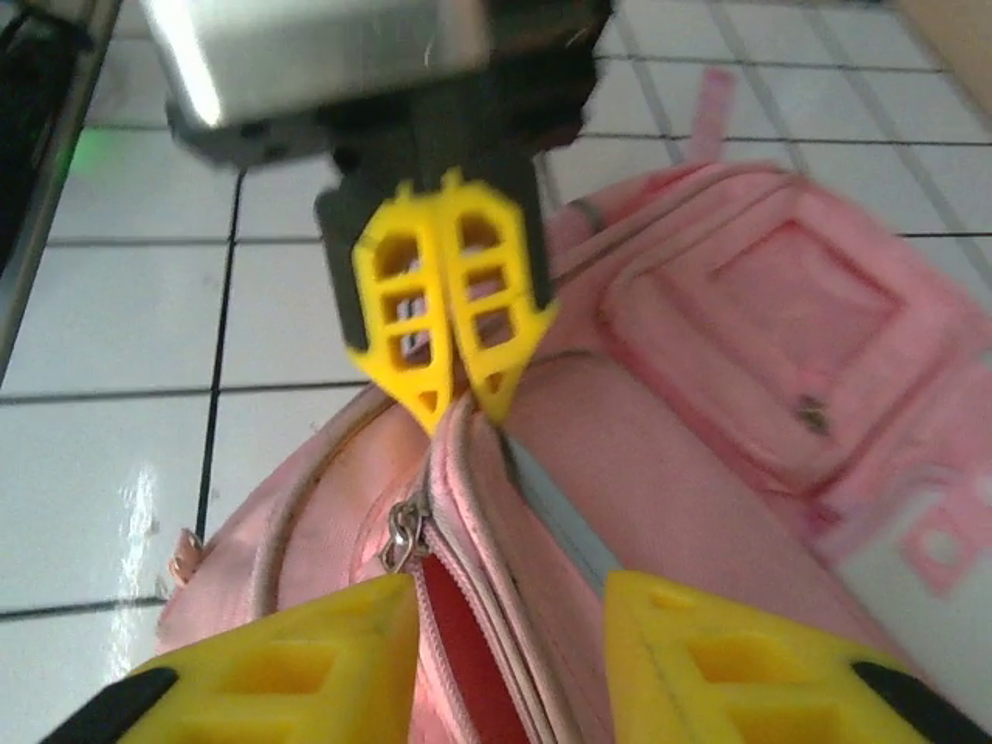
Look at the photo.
<question>Test item: indicate whether the zip slider at (406, 535) is located left or right of the gripper.</question>
<answer>Left!</answer>
<question>The zip slider at (406, 535) — how far ahead of the fingertips along the approach axis in mm?</question>
<answer>44 millimeters more.</answer>
